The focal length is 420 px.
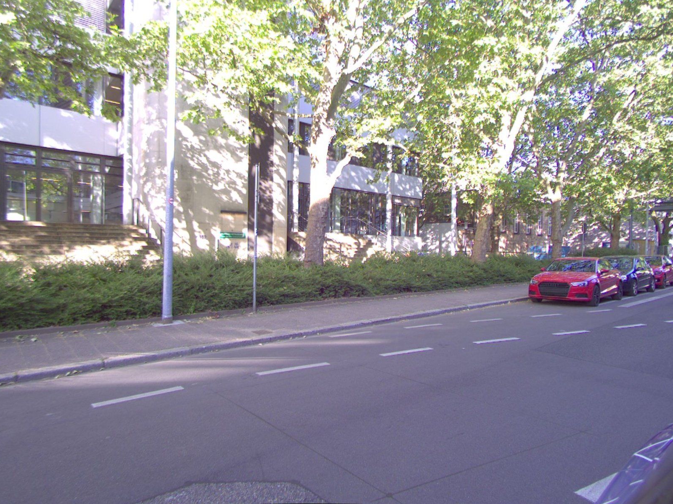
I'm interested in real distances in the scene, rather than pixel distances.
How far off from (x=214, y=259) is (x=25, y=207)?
12420mm

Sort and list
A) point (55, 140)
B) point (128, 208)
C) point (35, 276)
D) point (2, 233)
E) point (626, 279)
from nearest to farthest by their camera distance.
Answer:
point (35, 276)
point (2, 233)
point (626, 279)
point (128, 208)
point (55, 140)

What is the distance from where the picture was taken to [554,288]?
41.6 ft

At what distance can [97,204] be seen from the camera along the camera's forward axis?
63.4 ft

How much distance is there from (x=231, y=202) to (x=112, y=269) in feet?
30.5

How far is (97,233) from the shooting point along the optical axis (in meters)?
14.3

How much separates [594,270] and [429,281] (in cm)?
478

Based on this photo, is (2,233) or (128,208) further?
(128,208)

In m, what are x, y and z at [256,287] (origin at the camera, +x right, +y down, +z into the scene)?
(-1.82, 0.76, 9.39)

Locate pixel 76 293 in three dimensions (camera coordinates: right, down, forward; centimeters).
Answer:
(-469, 73, 728)

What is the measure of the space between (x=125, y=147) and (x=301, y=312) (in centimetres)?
1105

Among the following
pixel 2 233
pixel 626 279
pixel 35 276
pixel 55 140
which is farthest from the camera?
pixel 55 140

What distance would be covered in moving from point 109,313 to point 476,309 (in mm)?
8764

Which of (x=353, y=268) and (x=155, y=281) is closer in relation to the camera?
(x=155, y=281)

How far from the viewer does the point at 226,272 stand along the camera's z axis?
975cm

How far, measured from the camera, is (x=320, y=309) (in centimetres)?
978

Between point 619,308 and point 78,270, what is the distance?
13.2 m

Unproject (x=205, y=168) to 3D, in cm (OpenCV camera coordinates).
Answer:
(-540, -332, 1691)

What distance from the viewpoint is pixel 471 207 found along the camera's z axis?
46.6 metres

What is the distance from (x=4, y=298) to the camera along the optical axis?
6.44 m

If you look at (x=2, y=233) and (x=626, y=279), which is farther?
(x=626, y=279)

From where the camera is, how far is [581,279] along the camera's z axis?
40.6ft

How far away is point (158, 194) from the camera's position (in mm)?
16074
